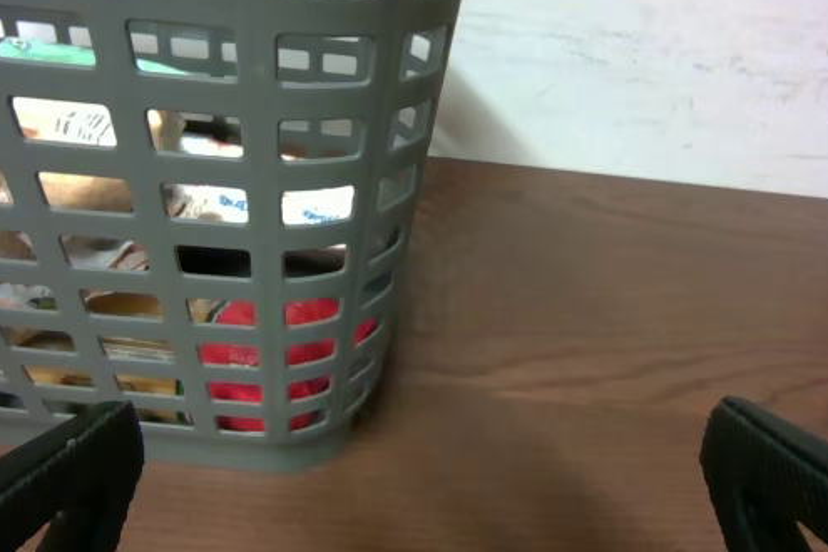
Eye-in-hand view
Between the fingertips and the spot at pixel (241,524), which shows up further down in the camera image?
the spot at pixel (241,524)
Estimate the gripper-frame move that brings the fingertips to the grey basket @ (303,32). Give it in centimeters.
2.9 to the left, 6.4 up and 7.0 forward
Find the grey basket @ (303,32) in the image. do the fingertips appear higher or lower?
lower
